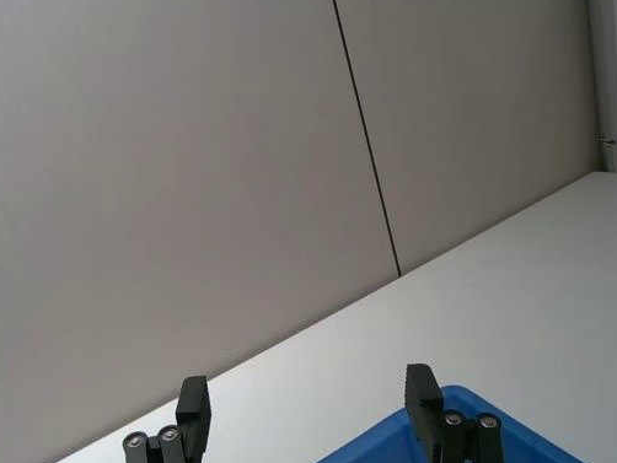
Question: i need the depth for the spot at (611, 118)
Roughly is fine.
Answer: 79 centimetres.

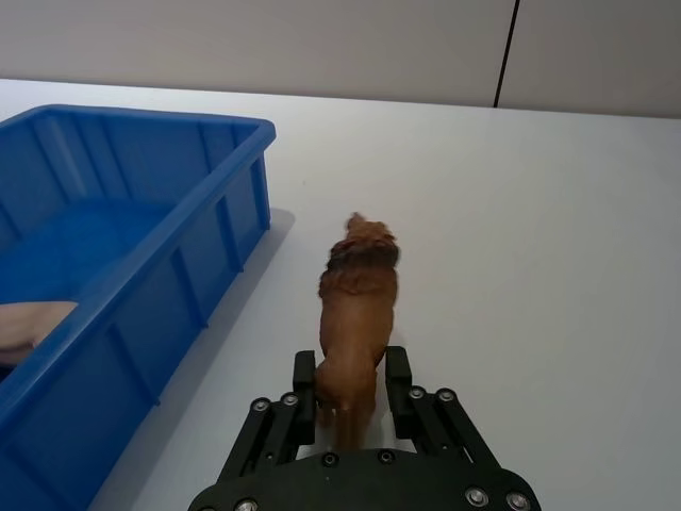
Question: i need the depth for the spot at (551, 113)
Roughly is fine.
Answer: 46 centimetres.

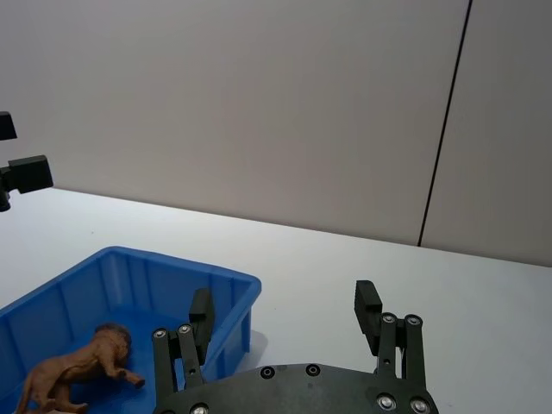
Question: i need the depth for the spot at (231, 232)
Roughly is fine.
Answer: 55 centimetres.

